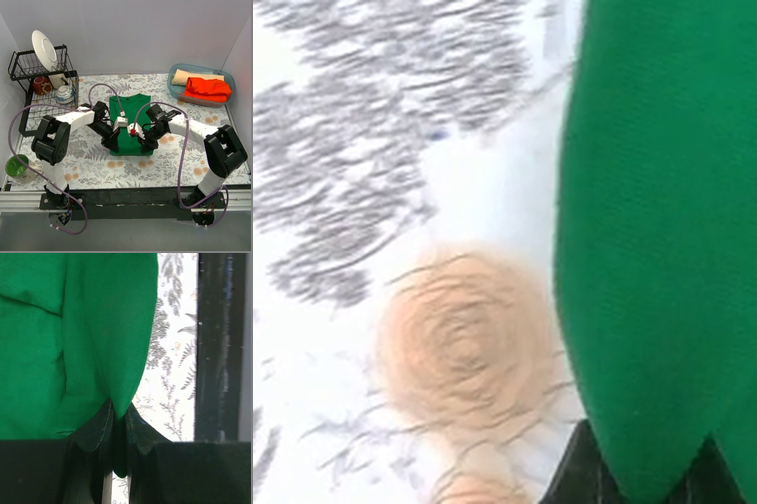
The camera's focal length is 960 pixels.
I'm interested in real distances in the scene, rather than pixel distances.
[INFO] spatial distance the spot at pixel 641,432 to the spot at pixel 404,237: 10.2 cm.
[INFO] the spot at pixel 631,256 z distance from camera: 11.5 cm.
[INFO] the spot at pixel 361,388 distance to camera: 21.3 cm.
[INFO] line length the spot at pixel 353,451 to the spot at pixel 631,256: 11.9 cm.
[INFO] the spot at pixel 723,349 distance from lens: 12.0 cm.
